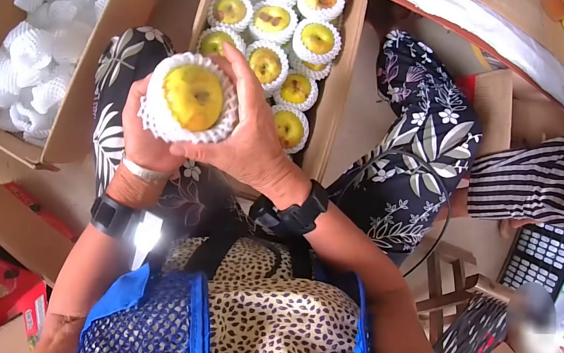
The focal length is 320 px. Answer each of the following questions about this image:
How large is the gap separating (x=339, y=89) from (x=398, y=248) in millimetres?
266

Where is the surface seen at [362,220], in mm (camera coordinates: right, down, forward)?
(111, 61, 431)

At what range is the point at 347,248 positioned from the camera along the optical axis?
33.5cm

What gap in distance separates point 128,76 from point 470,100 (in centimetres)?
74.8

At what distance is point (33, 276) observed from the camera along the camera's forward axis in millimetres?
473

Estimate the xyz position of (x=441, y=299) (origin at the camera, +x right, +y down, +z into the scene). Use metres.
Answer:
(0.423, 0.323, 0.724)

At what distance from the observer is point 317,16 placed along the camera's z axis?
0.502 m

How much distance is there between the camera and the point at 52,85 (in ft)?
1.442

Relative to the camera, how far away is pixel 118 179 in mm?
287

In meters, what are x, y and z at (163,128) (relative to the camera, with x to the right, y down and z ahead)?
(-0.104, -0.042, 0.270)

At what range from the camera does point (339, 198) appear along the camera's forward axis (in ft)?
1.463

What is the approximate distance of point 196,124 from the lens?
0.273m

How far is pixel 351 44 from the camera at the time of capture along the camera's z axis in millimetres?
496

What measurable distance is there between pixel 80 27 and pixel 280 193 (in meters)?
0.514

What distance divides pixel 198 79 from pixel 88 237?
0.196m

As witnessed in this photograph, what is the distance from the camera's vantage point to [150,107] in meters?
0.266
